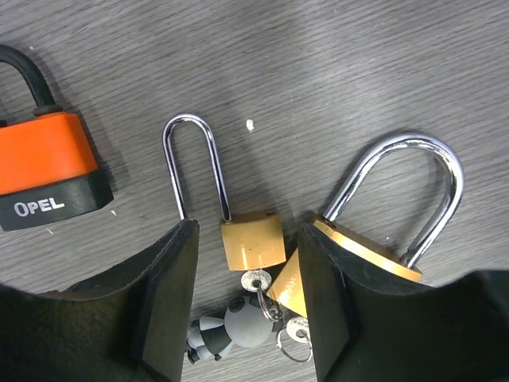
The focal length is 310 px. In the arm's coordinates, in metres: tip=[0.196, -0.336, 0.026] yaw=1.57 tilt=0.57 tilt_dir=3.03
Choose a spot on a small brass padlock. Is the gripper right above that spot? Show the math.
Small brass padlock: at (251, 242)
Going straight down, the gripper lands at: (248, 230)
Error right in the image ≈ 0.001 m
Error up in the image ≈ -0.007 m
Image right, in the arm's axes = (cos(yaw), sin(yaw)) = (cos(1.57), sin(1.57)) = (0.001, 1.000)
Image up, in the arm's axes = (-sin(yaw), cos(yaw)) = (-1.000, 0.001)
Move = error right × image right + error up × image up = 0.001 × (0.001, 1.000) + (-0.007) × (-1.000, 0.001) = (0.007, 0.001) m
Goal = tip + move = (0.196, -0.336) + (0.007, 0.001) = (0.203, -0.335) m
Length of the move = √(0.007² + 0.001²) = 0.007 m
Lined up (within 0.02 m)? 0.007 < 0.02, so yes
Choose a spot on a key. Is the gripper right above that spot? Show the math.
Key: at (255, 281)
Going straight down, the gripper lands at: (248, 230)
Error right in the image ≈ 0.004 m
Error up in the image ≈ -0.032 m
Image right, in the arm's axes = (cos(yaw), sin(yaw)) = (cos(1.57), sin(1.57)) = (0.001, 1.000)
Image up, in the arm's axes = (-sin(yaw), cos(yaw)) = (-1.000, 0.001)
Move = error right × image right + error up × image up = 0.004 × (0.001, 1.000) + (-0.032) × (-1.000, 0.001) = (0.032, 0.004) m
Goal = tip + move = (0.196, -0.336) + (0.032, 0.004) = (0.228, -0.332) m
Length of the move = √(0.032² + 0.004²) = 0.032 m
Lined up (within 0.02 m)? 0.032 ≥ 0.02, so no
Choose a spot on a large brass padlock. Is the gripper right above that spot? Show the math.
Large brass padlock: at (363, 242)
Going straight down, the gripper lands at: (248, 230)
Error right in the image ≈ 0.058 m
Error up in the image ≈ -0.009 m
Image right, in the arm's axes = (cos(yaw), sin(yaw)) = (cos(1.57), sin(1.57)) = (0.001, 1.000)
Image up, in the arm's axes = (-sin(yaw), cos(yaw)) = (-1.000, 0.001)
Move = error right × image right + error up × image up = 0.058 × (0.001, 1.000) + (-0.009) × (-1.000, 0.001) = (0.009, 0.058) m
Goal = tip + move = (0.196, -0.336) + (0.009, 0.058) = (0.205, -0.278) m
Length of the move = √(0.009² + 0.058²) = 0.059 m
Lined up (within 0.02 m)? 0.059 ≥ 0.02, so no
